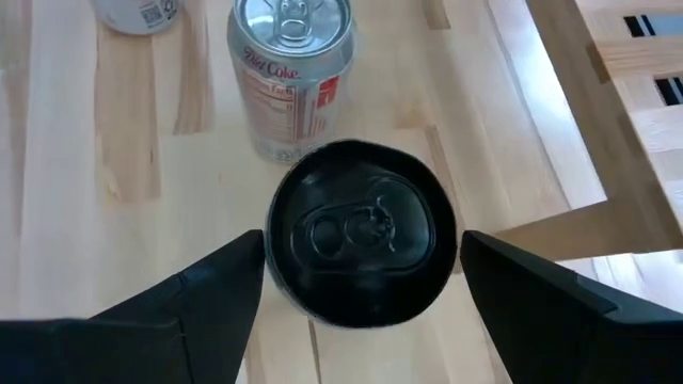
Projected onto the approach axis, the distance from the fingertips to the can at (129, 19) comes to 0.19m.
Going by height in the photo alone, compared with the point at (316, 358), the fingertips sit higher.
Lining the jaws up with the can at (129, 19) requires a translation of 0.17m left and 0.08m up.
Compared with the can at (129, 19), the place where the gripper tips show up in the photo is lower.
